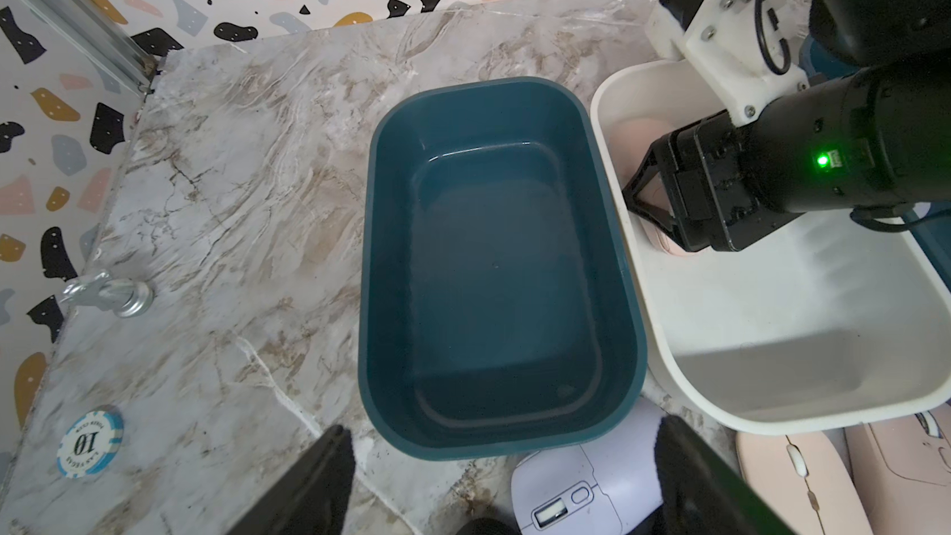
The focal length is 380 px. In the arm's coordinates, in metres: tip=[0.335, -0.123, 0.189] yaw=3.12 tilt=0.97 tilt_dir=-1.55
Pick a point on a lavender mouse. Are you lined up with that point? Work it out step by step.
Lavender mouse: at (589, 495)
Spot straight below the gripper: (512, 445)
Gap right in the image ≈ 0.041 m
Gap up in the image ≈ -0.023 m
Image right, in the arm's axes = (cos(yaw), sin(yaw)) = (cos(3.12), sin(3.12)) = (-1.000, 0.022)
Image up, in the arm's axes = (-sin(yaw), cos(yaw)) = (-0.022, -1.000)
Move = gap right × image right + gap up × image up = 0.041 × (-1.000, 0.022) + (-0.023) × (-0.022, -1.000) = (-0.040, 0.024) m
Target = tip + move = (0.335, -0.123) + (-0.040, 0.024) = (0.295, -0.099) m
Distance to move = √((-0.040)² + 0.024²) = 0.047 m
Lined up (within 0.02 m)? 0.047 ≥ 0.02, so no
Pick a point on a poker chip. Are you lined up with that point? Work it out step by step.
Poker chip: at (90, 438)
Spot straight below the gripper: (512, 445)
Gap right in the image ≈ -0.304 m
Gap up in the image ≈ 0.005 m
Image right, in the arm's axes = (cos(yaw), sin(yaw)) = (cos(3.12), sin(3.12)) = (-1.000, 0.022)
Image up, in the arm's axes = (-sin(yaw), cos(yaw)) = (-0.022, -1.000)
Move = gap right × image right + gap up × image up = -0.304 × (-1.000, 0.022) + 0.005 × (-0.022, -1.000) = (0.304, -0.012) m
Target = tip + move = (0.335, -0.123) + (0.304, -0.012) = (0.639, -0.135) m
Distance to move = √(0.304² + (-0.012)²) = 0.304 m
Lined up (within 0.02 m)? 0.304 ≥ 0.02, so no
